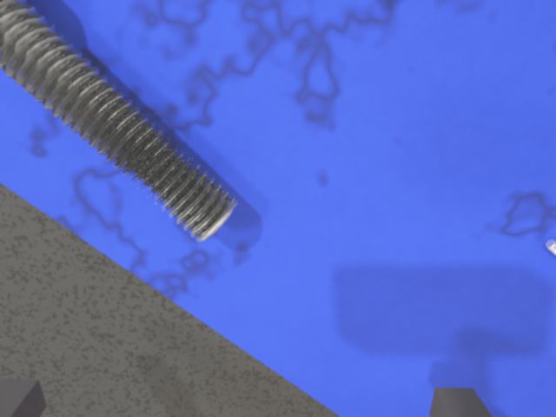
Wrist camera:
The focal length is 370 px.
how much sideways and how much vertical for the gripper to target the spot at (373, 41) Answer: right by 1.4 inches / up by 3.3 inches
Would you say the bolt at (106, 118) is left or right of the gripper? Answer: left
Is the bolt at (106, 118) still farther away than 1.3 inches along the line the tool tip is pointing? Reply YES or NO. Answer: NO
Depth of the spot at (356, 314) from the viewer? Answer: 5.1 inches
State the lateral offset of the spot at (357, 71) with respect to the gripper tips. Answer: right by 1.2 inches
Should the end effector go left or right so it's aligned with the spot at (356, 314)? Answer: right
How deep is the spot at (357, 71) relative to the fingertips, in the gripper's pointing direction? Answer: 1.4 inches
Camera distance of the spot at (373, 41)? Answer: 3.8 inches
